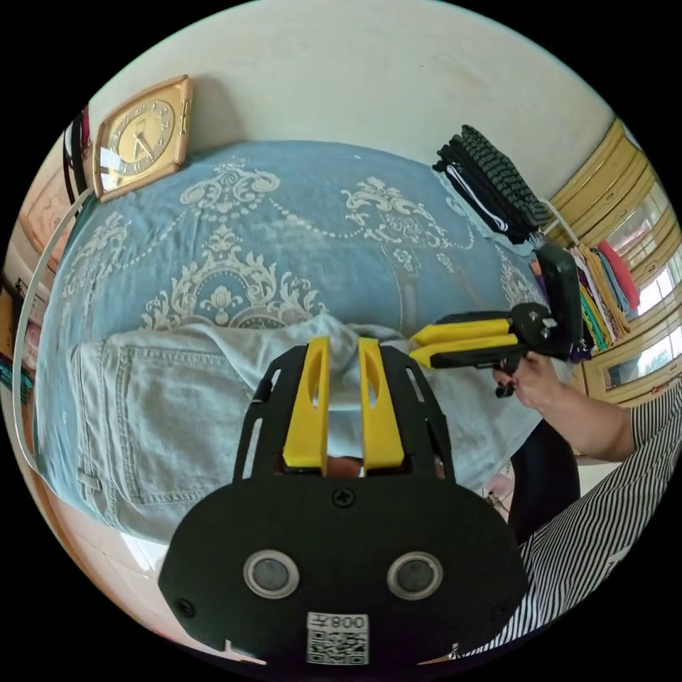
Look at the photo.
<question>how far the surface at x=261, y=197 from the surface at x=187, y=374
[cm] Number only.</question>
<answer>40.1</answer>
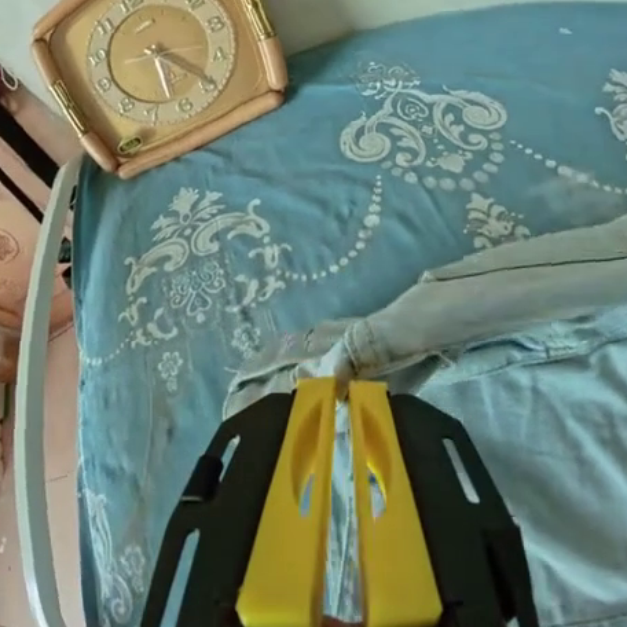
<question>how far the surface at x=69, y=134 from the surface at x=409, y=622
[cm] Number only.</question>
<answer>99.5</answer>
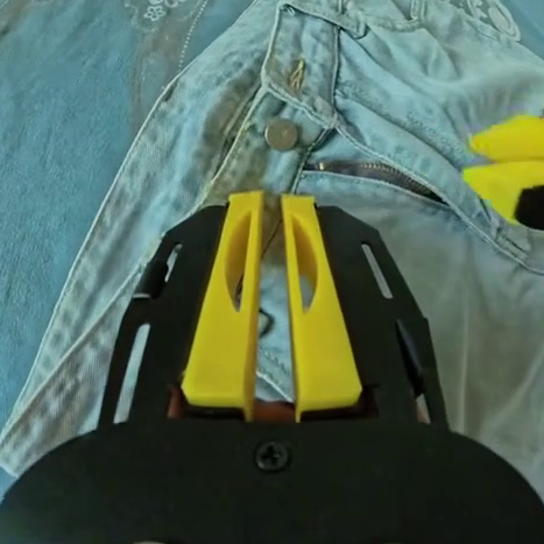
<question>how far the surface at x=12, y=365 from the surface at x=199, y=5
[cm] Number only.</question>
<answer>32.3</answer>
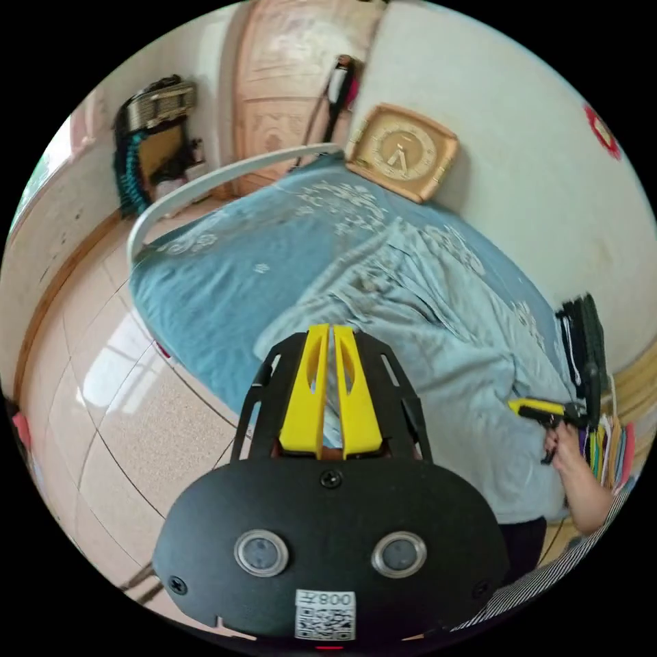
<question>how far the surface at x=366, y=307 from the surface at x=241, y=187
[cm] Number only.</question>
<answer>177.8</answer>
